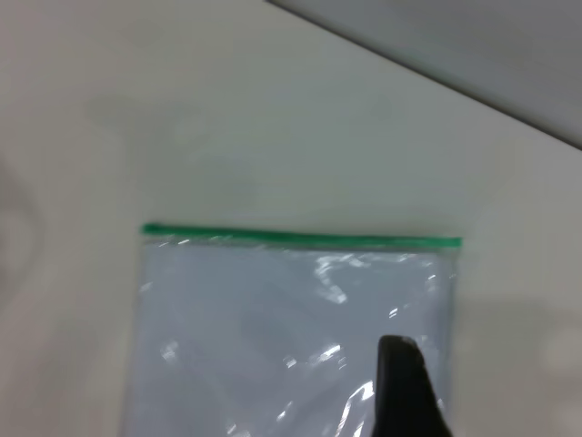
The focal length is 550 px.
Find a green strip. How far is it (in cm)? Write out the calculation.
Pixel: (265, 237)
Endpoints: (141, 230), (460, 246)
Apparent span = sqrt((460 - 141)**2 + (246 - 230)**2) = 319 px
True span ~ 29.7 cm
Distance from the camera = focal length * true span / apparent span = 550 * 29.7 / 319 = 51.2 cm
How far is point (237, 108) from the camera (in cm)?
54.3
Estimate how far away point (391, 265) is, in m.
0.488
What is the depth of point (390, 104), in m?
0.516
